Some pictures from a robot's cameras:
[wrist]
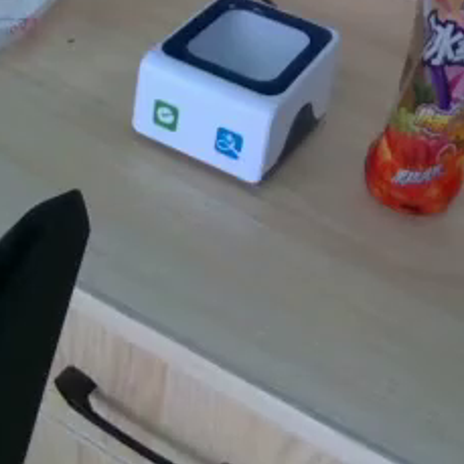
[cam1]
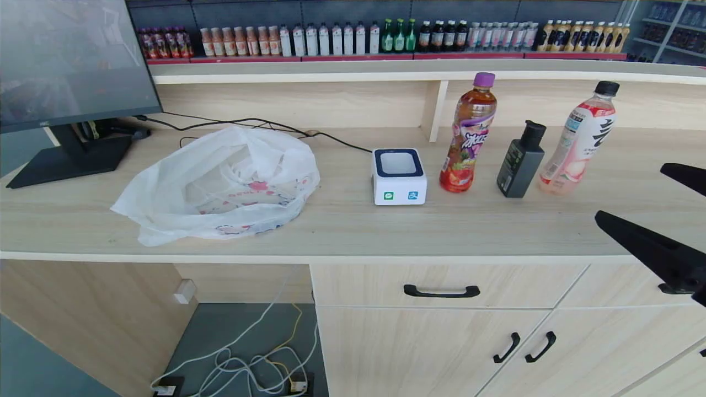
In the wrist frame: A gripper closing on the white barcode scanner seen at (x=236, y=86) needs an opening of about twelve centimetres.
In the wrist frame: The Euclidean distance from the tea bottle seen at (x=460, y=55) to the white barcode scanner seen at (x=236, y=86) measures thirteen centimetres.
